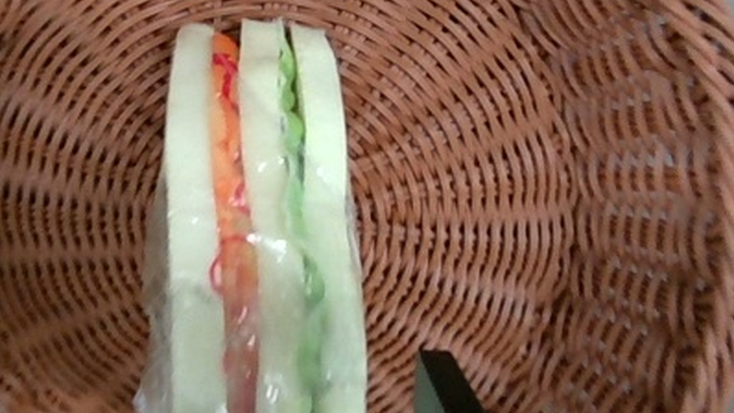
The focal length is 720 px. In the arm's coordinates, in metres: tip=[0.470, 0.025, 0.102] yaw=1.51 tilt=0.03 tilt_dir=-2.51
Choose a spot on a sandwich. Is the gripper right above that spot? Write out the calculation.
Sandwich: pixel (260, 288)
Where the gripper would land: (211, 356)
Offset right in the picture ≈ 0.011 m
Offset up in the picture ≈ 0.013 m
Picture right, in the arm's axes = (cos(yaw), sin(yaw)) = (cos(1.51), sin(1.51)) = (0.061, 0.998)
Picture up, in the arm's axes = (-sin(yaw), cos(yaw)) = (-0.998, 0.061)
Move = offset right × picture right + offset up × picture up = 0.011 × (0.061, 0.998) + 0.013 × (-0.998, 0.061) = (-0.012, 0.012) m
New position = tip + move = (0.470, 0.025) + (-0.012, 0.012) = (0.458, 0.037) m
Length of the move = √((-0.012)² + 0.012²) = 0.017 m
Lined up (within 0.02 m)? 0.017 < 0.02, so yes
